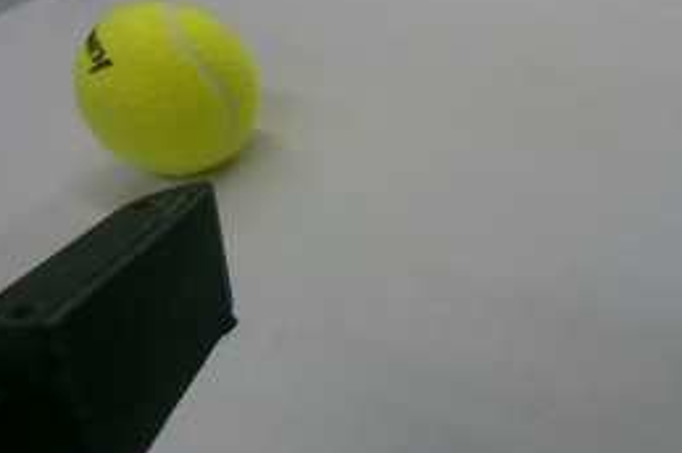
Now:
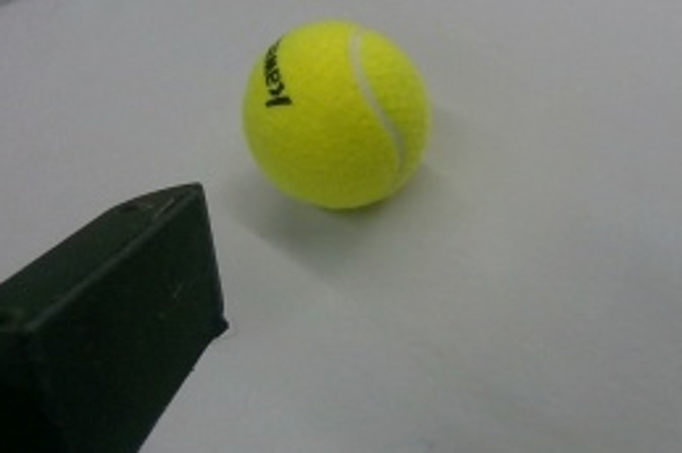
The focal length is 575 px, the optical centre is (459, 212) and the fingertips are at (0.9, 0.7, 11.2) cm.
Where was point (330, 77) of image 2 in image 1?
[146, 36]
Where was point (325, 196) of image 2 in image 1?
[162, 150]
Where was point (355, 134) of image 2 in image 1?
[178, 83]
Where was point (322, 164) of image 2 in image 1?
[151, 115]
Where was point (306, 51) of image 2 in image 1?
[122, 19]
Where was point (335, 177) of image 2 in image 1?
[167, 128]
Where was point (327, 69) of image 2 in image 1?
[143, 31]
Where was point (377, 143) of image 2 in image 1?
[201, 91]
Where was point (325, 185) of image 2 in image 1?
[159, 137]
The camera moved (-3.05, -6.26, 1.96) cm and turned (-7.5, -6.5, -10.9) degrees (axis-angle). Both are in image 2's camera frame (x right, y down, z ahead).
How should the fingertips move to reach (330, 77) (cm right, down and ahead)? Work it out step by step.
In image 1: (146, 36)
Lens distortion: small
With the camera's turn undone = (146, 36) rotated by (7.5, 6.5, 10.9) degrees = (256, -90)
Parallax in y = -90 - 77 = -167 px
Pixels from centre = -90 - 212 = -302 px
Depth = (focal length · move down - pixels from centre · move ahead) / parallax = (575 · (-6.26) - (-302) · 1.96) / (-167) = (-3599.5 - (-591.92)) / (-167) = -3007.58 / (-167) = 18.0 cm
Right of the camera = (x - centre x) · depth / focal length = (330 - 459) · 18.0 / 575 = -4.0 cm
Down from the camera = (y - centre y) · depth / focal length = (77 - 212) · 18.0 / 575 = -4.2 cm
From the fingertips = (right, down, depth) - fingertips = (-4.0, -4.2, 18.0) - (0.9, 0.7, 11.2) = (-4.9, -4.9, 6.8) cm
Between the fingers? no
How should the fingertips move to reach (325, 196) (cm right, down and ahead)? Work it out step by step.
In image 1: (162, 150)
Lens distortion: small
With the camera's turn undone = (162, 150) rotated by (7.5, 6.5, 10.9) degrees = (256, 29)
Parallax in y = 29 - 196 = -167 px
Pixels from centre = 29 - 212 = -183 px
Depth = (focal length · move down - pixels from centre · move ahead) / parallax = (575 · (-6.26) - (-183) · 1.96) / (-167) = (-3599.5 - (-358.68)) / (-167) = -3240.82 / (-167) = 19.4 cm
Right of the camera = (x - centre x) · depth / focal length = (325 - 459) · 19.4 / 575 = -4.5 cm
Down from the camera = (y - centre y) · depth / focal length = (196 - 212) · 19.4 / 575 = -0.5 cm
From the fingertips = (right, down, depth) - fingertips = (-4.5, -0.5, 19.4) - (0.9, 0.7, 11.2) = (-5.4, -1.2, 8.2) cm
Between the fingers? no
